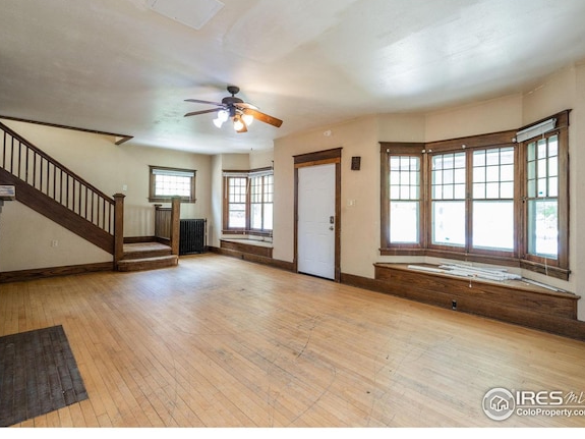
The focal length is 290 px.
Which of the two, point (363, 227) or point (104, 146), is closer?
point (363, 227)

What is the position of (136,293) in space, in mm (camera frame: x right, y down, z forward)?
(-2428, 1156, 4343)

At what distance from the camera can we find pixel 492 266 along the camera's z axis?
4216mm

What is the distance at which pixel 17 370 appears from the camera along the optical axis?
2268 mm

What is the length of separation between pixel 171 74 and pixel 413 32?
2684mm

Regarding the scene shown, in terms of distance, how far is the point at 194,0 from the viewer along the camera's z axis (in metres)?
2.19

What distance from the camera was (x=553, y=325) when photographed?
3.28 m

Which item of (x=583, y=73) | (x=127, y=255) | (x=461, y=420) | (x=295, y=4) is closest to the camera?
(x=461, y=420)

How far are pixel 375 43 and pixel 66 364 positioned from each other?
4.06 meters

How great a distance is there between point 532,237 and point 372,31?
3.33 meters

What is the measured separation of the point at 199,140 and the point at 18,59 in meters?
3.67

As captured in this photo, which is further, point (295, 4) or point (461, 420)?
point (295, 4)

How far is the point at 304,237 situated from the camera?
594 centimetres

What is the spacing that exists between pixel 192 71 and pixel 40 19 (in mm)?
1371

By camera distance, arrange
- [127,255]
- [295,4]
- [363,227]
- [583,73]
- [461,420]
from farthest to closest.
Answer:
[127,255]
[363,227]
[583,73]
[295,4]
[461,420]

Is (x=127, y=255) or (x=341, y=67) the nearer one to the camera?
(x=341, y=67)

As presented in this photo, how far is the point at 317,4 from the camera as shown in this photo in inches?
88.3

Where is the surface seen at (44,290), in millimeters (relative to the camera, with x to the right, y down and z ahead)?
(-3952, 1132, 4381)

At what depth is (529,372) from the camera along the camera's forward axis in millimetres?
2483

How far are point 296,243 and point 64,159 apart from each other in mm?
5647

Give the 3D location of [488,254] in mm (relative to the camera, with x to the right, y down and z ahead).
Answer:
(2851, 505, 4275)

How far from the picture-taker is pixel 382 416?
188cm

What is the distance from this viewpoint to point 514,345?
2.96 meters
